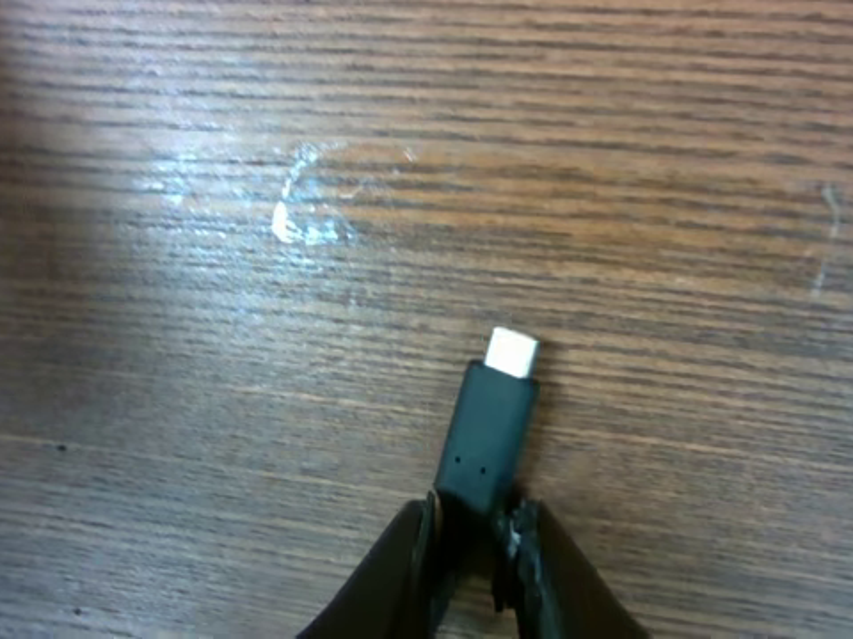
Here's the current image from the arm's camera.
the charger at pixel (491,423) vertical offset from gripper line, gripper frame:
up 0.7 inches
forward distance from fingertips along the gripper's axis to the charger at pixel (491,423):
0.2 inches
